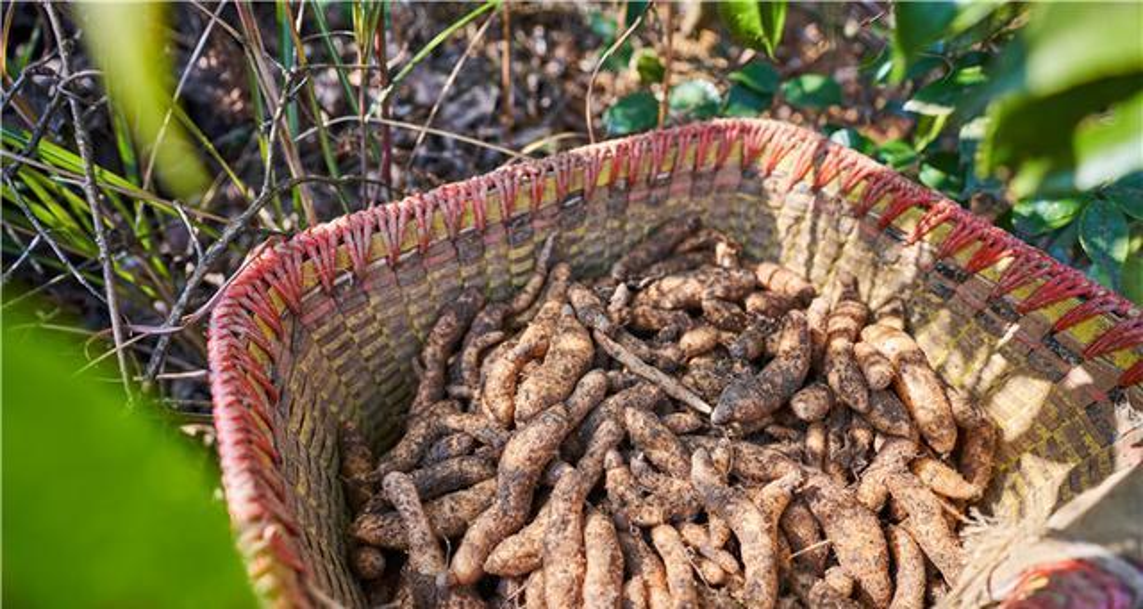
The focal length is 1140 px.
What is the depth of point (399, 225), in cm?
79.2
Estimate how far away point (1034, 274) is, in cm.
76.3
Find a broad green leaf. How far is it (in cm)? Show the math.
Pixel: (1042, 141)
Endpoints: (981, 170), (1133, 77)
Apparent size = sqrt((1133 - 981)^2 + (170 - 77)^2) = 178 px
True size ≈ 7.3 cm
Depth = focal length * true size / apparent size = 1140 * 7.3 / 178 = 46.8 cm
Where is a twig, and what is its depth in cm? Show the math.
Pixel: (218, 249)
Endpoints: (147, 388), (286, 88)
Apparent size = sqrt((286 - 147)^2 + (388 - 88)^2) = 331 px
True size ≈ 22.0 cm
Depth = focal length * true size / apparent size = 1140 * 22.0 / 331 = 75.8 cm
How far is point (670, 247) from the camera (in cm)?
92.4
